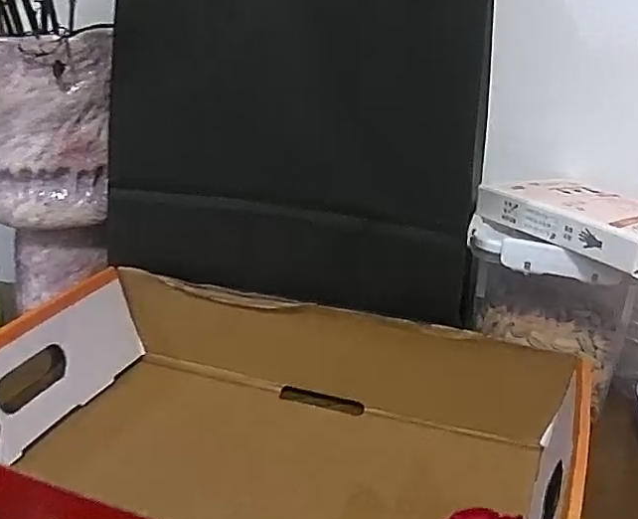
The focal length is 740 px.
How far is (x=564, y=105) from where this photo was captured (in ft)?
1.695

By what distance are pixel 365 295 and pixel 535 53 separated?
221 mm

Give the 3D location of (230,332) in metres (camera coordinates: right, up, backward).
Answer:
(-0.061, -0.049, -0.500)

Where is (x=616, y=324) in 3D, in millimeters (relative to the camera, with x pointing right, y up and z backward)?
(191, -38, -448)

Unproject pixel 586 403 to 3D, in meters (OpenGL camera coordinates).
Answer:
(0.140, -0.072, -0.362)

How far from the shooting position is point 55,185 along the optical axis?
20.52 inches

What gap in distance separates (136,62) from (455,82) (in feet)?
0.703

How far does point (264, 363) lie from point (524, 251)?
0.617ft

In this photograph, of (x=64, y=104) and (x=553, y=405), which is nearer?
(x=553, y=405)

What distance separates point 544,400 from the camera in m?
0.434

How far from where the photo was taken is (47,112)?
50.1 centimetres

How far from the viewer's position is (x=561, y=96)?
0.516 metres

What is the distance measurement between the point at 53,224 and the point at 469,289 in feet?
0.991

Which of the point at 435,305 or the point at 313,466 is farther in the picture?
the point at 435,305

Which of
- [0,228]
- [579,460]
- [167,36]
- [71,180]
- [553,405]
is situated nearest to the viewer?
[579,460]

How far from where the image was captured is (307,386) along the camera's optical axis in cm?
49.1

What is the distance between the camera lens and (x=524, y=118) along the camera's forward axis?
1.734ft

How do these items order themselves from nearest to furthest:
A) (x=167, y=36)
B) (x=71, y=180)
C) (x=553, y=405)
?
(x=553, y=405)
(x=167, y=36)
(x=71, y=180)

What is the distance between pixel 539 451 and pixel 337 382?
139 mm

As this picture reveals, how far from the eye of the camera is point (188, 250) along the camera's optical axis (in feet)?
1.668

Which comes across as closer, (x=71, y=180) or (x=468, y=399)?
(x=468, y=399)

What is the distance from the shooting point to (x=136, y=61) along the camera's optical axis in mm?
483

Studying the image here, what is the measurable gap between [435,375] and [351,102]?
0.176 meters
